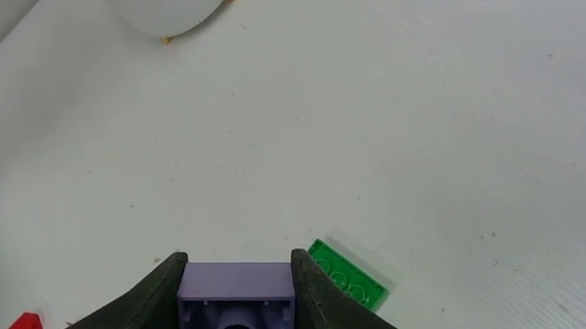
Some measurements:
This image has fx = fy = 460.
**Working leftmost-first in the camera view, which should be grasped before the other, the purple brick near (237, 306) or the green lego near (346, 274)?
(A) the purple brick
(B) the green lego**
(A)

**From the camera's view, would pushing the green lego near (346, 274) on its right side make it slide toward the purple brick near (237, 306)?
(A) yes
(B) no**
(A)

